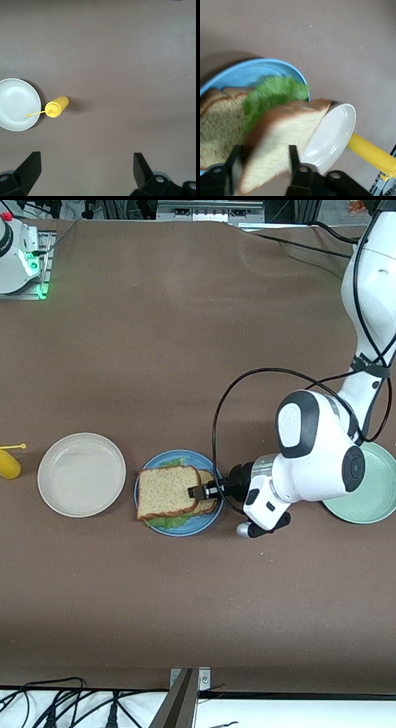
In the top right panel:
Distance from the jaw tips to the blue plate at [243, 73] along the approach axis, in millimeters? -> Roughly 59 mm ahead of the tips.
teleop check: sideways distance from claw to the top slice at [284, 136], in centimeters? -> My estimate is 1.8 cm to the right.
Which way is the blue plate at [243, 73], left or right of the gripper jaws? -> For the blue plate at [243, 73], it's left.
